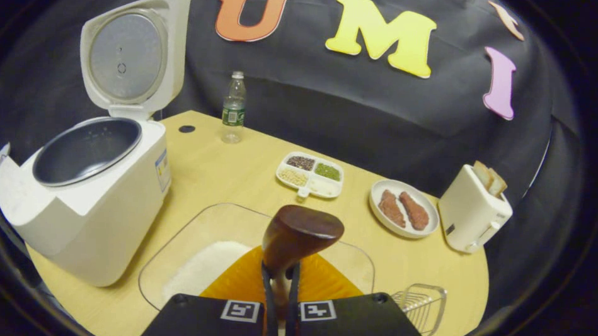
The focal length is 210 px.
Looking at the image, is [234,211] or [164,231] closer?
[164,231]

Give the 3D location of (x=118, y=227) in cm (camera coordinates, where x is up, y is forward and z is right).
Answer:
(-7.7, 14.6, -19.8)

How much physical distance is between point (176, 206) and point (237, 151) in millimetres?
264

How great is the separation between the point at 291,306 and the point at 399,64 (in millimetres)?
732

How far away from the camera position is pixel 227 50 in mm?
634

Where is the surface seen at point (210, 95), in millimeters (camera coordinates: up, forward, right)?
(348, 736, -362)

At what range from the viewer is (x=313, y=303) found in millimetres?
65

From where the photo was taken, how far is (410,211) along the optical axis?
429 mm

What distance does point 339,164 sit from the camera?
23.48 inches

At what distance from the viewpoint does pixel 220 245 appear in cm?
25.1

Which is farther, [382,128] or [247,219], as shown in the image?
[382,128]

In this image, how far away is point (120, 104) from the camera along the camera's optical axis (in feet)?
0.780

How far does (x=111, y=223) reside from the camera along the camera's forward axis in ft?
0.438

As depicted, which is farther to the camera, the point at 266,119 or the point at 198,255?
the point at 266,119

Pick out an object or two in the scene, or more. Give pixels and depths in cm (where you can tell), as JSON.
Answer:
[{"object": "wooden table", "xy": [227, 169], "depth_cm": 45.7}, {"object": "wooden spoon", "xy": [302, 231], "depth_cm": 8.1}, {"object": "water bottle", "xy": [233, 106]}, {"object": "open cooker", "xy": [88, 194]}, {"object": "wire chopstick holder", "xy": [421, 308]}]

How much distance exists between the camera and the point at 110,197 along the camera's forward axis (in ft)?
0.441

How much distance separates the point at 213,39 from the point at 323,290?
0.931 meters

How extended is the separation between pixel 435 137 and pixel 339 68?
1.371 ft
